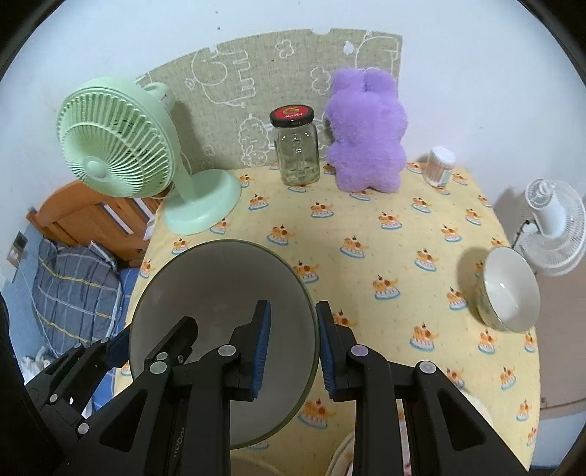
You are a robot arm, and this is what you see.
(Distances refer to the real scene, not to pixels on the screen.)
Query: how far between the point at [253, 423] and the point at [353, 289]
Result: Close to 0.229 meters.
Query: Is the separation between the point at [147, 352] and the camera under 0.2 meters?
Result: yes
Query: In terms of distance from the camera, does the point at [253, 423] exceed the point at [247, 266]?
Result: no
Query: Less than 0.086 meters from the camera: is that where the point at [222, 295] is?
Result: no
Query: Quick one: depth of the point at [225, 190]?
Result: 0.408 meters.
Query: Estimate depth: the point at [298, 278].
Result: Maybe 0.118 meters.
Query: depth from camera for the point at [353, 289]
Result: I'd estimate 0.292 meters.
